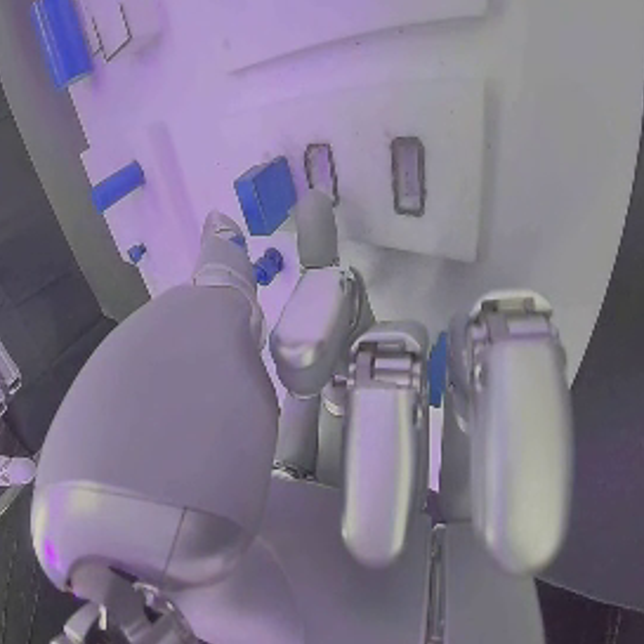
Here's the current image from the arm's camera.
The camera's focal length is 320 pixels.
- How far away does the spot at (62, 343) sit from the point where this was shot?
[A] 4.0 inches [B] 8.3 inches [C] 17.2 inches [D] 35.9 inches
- [D]
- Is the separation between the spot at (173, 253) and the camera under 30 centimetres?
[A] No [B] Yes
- [B]
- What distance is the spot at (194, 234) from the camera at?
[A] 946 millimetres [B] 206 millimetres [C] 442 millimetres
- [B]
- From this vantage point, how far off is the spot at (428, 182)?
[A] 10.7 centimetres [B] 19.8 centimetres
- [A]
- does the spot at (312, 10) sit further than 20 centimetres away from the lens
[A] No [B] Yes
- [A]
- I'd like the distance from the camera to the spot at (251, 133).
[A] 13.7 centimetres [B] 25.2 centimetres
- [A]
